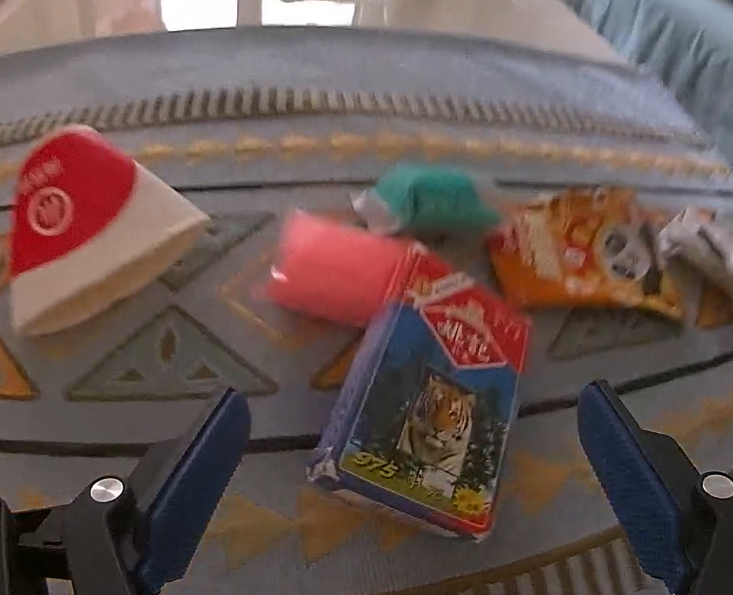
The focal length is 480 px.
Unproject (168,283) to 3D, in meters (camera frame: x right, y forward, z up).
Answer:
(-0.086, 0.194, 0.005)

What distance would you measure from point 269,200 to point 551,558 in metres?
0.20

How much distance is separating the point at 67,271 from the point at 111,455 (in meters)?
0.07

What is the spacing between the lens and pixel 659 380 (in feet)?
0.63

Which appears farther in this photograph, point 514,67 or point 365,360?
point 514,67

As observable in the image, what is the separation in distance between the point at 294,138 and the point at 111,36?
0.22m

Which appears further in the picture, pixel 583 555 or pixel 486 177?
pixel 486 177

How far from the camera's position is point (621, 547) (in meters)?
0.15

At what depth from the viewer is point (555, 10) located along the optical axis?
0.47m

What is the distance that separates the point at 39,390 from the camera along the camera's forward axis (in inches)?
6.18

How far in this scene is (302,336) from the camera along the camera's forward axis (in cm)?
18.8

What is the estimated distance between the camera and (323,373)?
0.591 ft

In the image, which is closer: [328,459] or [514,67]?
[328,459]

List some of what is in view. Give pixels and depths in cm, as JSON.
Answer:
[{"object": "tissue pack", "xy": [332, 268], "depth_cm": 18.0}, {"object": "tiger box", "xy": [421, 428], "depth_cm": 14.2}, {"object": "snack bag", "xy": [578, 247], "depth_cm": 23.1}, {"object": "paper cup", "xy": [81, 233], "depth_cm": 17.0}]

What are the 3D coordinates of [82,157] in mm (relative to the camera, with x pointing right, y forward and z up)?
(-124, 174, 57)

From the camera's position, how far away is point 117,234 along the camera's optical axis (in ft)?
0.57

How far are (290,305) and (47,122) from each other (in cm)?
22.1

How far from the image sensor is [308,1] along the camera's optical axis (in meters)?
0.38
